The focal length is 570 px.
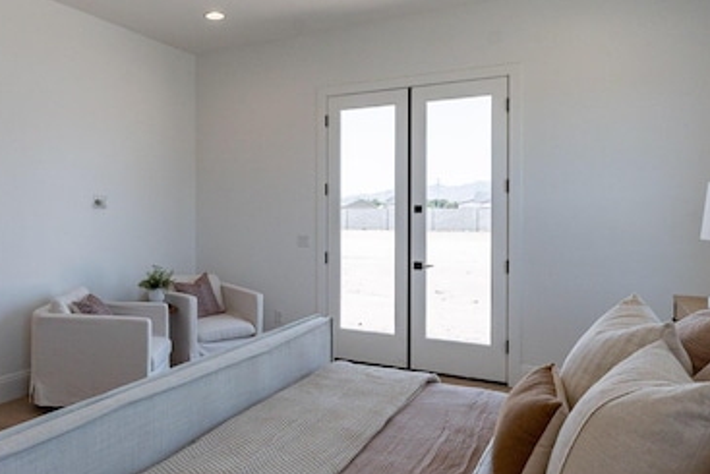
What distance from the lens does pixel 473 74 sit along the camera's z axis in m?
4.48

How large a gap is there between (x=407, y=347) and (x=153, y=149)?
2.74m

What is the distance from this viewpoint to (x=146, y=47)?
15.7ft

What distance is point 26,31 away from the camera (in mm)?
3662

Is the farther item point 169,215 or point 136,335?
point 169,215

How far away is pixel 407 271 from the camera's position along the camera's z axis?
4681 mm

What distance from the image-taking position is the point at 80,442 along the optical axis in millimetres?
1281

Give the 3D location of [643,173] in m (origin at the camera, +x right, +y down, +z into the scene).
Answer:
(1.83, -0.41, 4.19)

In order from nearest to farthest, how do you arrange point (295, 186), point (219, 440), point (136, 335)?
point (219, 440), point (136, 335), point (295, 186)

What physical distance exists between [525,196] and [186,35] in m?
3.03

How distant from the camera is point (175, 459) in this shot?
1508 mm

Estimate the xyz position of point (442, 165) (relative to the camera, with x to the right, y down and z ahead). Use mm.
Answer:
(623, -542, 4577)

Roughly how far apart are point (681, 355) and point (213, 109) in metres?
4.54

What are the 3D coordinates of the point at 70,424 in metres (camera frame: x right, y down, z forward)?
(-0.67, 0.45, 1.26)

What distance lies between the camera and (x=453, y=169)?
4.55m

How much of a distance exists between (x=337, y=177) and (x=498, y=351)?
6.01 feet

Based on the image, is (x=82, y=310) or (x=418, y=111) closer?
(x=82, y=310)

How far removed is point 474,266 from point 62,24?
3.56 metres

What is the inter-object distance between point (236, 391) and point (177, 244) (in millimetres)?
3474

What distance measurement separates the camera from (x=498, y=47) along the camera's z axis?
14.5 feet

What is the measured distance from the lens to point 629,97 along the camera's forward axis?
13.8ft

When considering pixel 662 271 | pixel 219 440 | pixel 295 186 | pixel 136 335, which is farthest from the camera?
pixel 295 186

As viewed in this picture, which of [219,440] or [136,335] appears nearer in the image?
[219,440]
